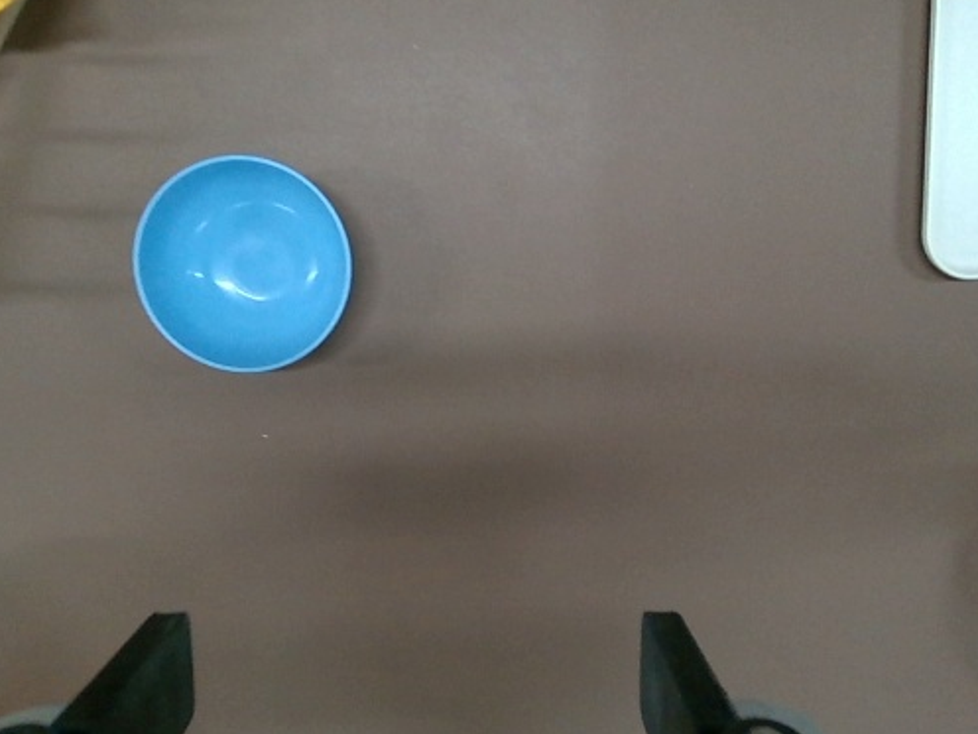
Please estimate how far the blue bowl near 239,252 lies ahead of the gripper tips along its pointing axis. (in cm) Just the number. 34.9
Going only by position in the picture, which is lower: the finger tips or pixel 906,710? pixel 906,710
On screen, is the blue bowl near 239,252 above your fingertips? yes
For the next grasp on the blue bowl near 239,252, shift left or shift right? left
